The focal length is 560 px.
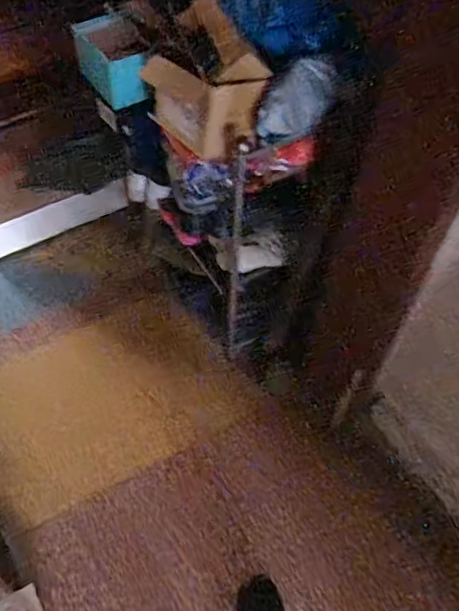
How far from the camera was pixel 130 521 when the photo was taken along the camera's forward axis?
1328mm

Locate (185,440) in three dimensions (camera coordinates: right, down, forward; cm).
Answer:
(-12.1, 33.2, 142.6)

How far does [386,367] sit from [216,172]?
568mm

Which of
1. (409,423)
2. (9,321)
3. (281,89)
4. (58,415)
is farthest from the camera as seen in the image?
(9,321)

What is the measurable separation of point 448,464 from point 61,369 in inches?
38.77

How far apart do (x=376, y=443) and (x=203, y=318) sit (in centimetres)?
53.3

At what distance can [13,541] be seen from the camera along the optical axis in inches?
49.86

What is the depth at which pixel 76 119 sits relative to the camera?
5.413ft

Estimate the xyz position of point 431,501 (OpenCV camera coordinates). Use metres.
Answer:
(0.420, 0.416, 1.328)

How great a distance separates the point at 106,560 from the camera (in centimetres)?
128.4

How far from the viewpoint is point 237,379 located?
148.4cm

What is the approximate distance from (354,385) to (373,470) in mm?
200

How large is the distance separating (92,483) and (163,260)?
65.3 cm

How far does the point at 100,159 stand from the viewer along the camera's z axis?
5.493 feet

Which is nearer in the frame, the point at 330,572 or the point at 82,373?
the point at 330,572

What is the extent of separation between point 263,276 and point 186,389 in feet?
1.242

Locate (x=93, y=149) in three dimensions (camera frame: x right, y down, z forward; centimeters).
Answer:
(-42.4, -48.4, 166.3)

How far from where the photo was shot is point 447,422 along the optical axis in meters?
1.214

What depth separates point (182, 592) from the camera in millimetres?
1262

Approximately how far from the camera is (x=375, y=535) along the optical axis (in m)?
1.347

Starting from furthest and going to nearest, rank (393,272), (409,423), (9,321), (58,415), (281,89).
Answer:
(9,321) → (58,415) → (409,423) → (393,272) → (281,89)

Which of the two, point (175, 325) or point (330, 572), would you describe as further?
point (175, 325)
